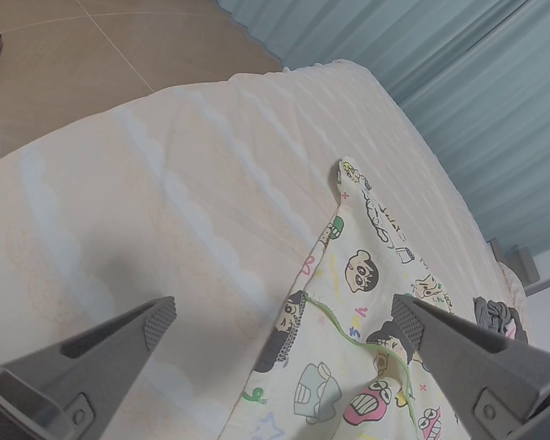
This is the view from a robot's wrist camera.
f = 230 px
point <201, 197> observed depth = 159 millimetres.
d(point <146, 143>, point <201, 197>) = 56 millimetres.
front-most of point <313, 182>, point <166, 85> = Point <313, 182>.
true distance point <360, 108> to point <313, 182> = 371 millimetres.
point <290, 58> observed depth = 1311 millimetres.
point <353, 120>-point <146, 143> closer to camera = Point <146, 143>.
